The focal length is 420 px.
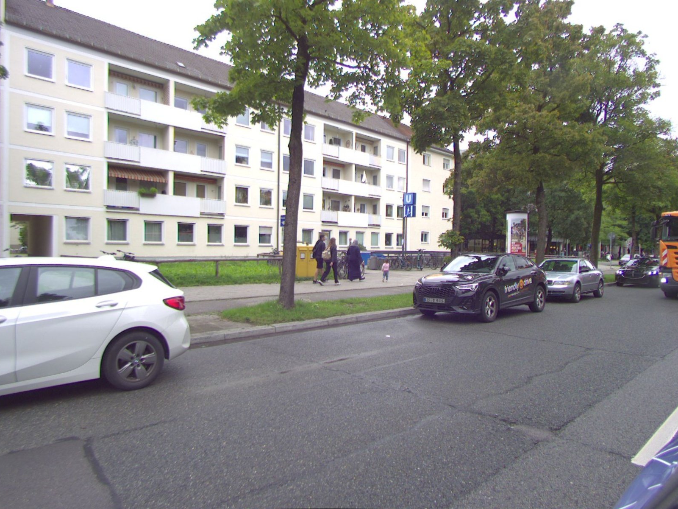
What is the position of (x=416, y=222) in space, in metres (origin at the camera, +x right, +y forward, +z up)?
(8.63, 47.17, 3.43)

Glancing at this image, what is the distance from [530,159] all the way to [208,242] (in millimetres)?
21587

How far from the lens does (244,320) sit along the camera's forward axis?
8.46 meters

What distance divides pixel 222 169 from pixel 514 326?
26007mm

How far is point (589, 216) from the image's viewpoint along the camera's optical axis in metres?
50.8

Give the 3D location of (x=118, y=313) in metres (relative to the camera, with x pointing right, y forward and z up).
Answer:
(-2.40, 4.52, -0.61)

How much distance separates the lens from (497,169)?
61.1ft

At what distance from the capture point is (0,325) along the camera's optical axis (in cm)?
384

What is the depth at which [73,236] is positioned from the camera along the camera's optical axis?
24355mm

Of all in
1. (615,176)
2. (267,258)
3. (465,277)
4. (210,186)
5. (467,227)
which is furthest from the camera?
(467,227)

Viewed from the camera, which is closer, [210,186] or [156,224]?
[156,224]

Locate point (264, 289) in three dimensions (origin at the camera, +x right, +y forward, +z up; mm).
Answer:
(-2312, 12947, -1040)

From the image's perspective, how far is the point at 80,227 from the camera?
80.9 ft

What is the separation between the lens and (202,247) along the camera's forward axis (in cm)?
2972

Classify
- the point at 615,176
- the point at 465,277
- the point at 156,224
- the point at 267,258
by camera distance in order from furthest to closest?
the point at 156,224 → the point at 615,176 → the point at 267,258 → the point at 465,277

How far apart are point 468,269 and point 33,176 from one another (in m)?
23.7

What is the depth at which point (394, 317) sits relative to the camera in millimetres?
10380

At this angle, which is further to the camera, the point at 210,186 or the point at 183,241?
the point at 210,186

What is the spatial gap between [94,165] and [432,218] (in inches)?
1392

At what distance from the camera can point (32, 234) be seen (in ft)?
94.1

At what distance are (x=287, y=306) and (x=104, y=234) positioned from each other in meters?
20.7

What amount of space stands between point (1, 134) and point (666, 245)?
30549mm

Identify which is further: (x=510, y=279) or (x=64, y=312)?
(x=510, y=279)
